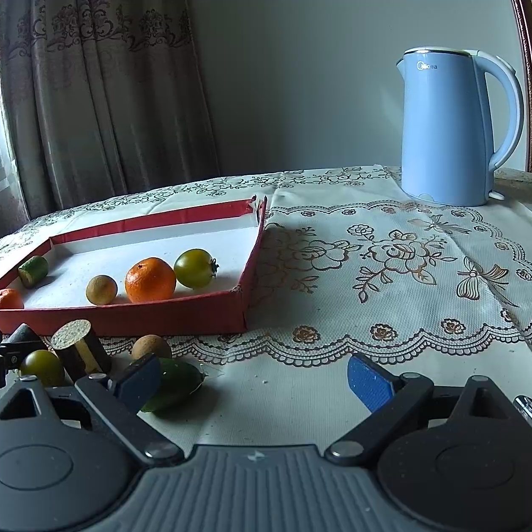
The green tomato near (195, 268) width? Roughly is fine. Don't use digits.
Three centimetres

I'd like the distance from the camera to the kettle. Roughly is fine. Don't use digits.
Thirty-five centimetres

Which one's further back, the small brown fruit near (153, 344) or the green tomato near (195, 268)?
The green tomato

